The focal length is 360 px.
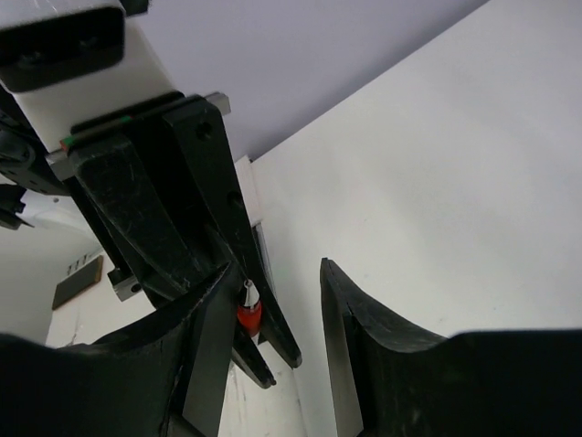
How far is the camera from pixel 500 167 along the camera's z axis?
1.418 ft

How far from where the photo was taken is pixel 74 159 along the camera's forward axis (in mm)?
130

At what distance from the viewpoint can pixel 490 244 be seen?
39.4 centimetres

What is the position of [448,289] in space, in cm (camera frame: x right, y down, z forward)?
(17.3, 7.8, 39.4)

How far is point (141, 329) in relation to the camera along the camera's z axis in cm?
8.0

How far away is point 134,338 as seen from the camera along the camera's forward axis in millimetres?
73

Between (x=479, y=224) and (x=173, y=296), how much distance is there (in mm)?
364

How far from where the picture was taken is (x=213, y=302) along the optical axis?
0.330ft

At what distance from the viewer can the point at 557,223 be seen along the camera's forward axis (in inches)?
14.51

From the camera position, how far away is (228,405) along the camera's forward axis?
1.542ft

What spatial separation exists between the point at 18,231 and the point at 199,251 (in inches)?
33.84

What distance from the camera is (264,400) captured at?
1.459ft

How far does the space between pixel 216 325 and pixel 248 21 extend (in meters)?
0.569

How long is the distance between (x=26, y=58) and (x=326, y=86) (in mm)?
602

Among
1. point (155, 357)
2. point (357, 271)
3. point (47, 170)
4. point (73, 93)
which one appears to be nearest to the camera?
point (155, 357)

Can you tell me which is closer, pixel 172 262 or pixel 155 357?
pixel 155 357

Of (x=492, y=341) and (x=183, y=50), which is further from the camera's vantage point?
(x=183, y=50)

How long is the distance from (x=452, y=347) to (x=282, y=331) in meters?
0.136

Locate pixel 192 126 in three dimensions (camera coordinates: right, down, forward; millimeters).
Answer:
(-40, -37, 146)

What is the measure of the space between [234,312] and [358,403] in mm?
76

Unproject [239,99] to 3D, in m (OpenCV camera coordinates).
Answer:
(-0.092, -0.215, 0.654)

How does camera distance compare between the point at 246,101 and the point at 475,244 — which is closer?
the point at 475,244

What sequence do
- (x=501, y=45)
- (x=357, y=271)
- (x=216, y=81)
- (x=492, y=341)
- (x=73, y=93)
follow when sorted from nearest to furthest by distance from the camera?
1. (x=492, y=341)
2. (x=73, y=93)
3. (x=357, y=271)
4. (x=501, y=45)
5. (x=216, y=81)
